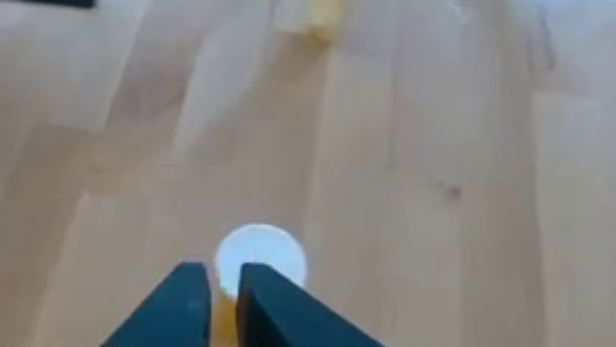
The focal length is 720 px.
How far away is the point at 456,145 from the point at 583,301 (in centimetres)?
12.3

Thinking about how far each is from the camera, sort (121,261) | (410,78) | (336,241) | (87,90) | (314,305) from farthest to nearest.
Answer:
(410,78) > (87,90) > (336,241) > (121,261) > (314,305)

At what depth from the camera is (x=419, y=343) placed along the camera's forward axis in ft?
1.378

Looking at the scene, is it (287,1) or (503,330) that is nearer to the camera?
(503,330)

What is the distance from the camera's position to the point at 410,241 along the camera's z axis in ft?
1.507

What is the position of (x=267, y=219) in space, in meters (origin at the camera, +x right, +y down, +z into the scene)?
(-0.026, 0.028, 0.452)

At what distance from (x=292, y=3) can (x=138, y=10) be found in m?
0.119

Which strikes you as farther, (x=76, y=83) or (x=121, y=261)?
(x=76, y=83)

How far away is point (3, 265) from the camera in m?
0.403

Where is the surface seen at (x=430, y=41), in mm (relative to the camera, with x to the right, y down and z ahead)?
(87, -98, 565)

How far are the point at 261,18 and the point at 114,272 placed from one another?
0.239 metres

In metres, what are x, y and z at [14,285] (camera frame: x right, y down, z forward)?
(-0.171, 0.066, 0.398)

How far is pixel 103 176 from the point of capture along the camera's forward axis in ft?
1.481

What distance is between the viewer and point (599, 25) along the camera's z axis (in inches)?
23.67

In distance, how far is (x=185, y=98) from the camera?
0.499m

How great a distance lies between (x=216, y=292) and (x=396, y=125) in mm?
178

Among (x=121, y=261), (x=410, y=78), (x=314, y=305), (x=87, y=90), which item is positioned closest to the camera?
(x=314, y=305)

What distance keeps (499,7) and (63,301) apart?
1.315ft

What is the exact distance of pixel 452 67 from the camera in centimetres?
55.2

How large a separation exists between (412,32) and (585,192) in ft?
0.547

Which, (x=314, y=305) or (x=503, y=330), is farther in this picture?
(x=503, y=330)

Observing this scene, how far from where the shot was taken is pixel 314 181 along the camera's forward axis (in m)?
0.475

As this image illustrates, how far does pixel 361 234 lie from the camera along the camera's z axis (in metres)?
0.456
